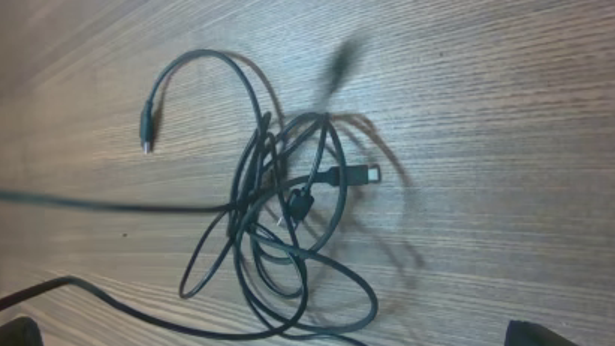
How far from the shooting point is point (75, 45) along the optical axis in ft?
1.665

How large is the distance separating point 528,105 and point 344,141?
109mm

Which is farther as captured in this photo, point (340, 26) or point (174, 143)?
point (174, 143)

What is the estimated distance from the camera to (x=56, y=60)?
1.768 ft

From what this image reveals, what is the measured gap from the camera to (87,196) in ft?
1.700

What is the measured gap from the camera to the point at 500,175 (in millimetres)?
255

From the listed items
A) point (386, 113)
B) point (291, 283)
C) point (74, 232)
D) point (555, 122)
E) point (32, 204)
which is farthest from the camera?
point (32, 204)

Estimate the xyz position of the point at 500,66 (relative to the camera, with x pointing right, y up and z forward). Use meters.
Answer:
(0.097, 0.054, 0.250)

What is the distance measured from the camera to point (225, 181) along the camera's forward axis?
15.01 inches

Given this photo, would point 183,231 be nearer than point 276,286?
No

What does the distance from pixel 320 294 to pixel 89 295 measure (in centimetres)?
33.6

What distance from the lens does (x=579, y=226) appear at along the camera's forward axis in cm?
23.5

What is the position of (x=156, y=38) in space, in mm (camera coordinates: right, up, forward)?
(-134, 119, 421)

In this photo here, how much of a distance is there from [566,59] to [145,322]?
420mm

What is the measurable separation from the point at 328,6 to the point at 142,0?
0.679ft

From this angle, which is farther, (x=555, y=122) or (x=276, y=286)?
(x=276, y=286)

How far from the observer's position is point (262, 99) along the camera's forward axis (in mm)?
349

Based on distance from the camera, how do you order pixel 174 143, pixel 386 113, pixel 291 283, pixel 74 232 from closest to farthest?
pixel 386 113 → pixel 291 283 → pixel 174 143 → pixel 74 232

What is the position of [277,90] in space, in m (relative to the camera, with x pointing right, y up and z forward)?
(-0.022, 0.058, 0.341)

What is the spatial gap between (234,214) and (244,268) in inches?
1.67

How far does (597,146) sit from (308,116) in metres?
0.166

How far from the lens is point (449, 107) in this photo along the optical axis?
0.877ft

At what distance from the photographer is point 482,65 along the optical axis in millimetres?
255
